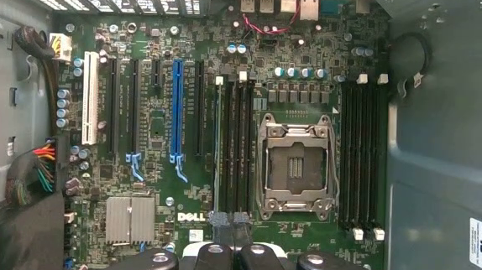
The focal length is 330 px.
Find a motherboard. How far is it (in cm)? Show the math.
Position in the image: (195, 117)
Endpoints: (70, 135), (382, 135)
Span in pixels = 382 - 70 = 312 px
Real span: about 30.5 cm
Distance from the camera = focal length * real span / span in pixels = 330 * 30.5 / 312 = 32.3 cm
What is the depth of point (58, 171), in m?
0.298
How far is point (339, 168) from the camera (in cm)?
32.7
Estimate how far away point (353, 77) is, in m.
0.313
